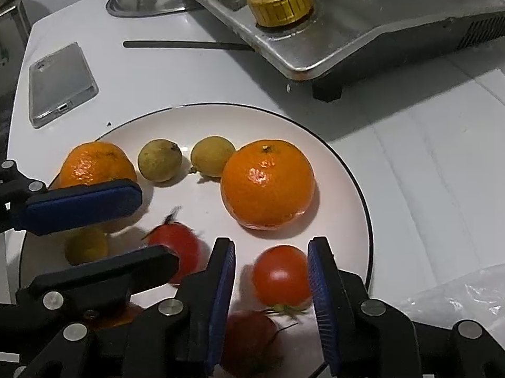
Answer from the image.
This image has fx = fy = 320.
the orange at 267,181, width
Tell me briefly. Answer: That'd be about 4.4 cm.
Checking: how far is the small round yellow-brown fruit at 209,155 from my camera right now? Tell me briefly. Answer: It's about 17.6 cm away.
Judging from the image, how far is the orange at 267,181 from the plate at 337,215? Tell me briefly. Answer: My estimate is 3.9 cm.
